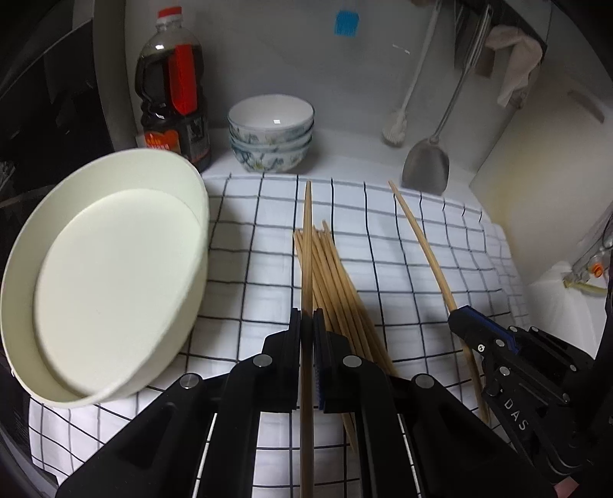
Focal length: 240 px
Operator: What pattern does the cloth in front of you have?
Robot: It is white with a grid of dark lines.
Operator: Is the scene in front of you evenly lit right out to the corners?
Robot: No, the corners of the view are noticeably darker than the middle.
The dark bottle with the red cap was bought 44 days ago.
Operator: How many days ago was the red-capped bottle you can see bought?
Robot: 44 days ago.
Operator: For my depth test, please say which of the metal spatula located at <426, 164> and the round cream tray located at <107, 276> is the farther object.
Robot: metal spatula
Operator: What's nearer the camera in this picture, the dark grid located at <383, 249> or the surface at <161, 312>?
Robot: surface at <161, 312>
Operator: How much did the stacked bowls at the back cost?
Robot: I can't tell from the photo.
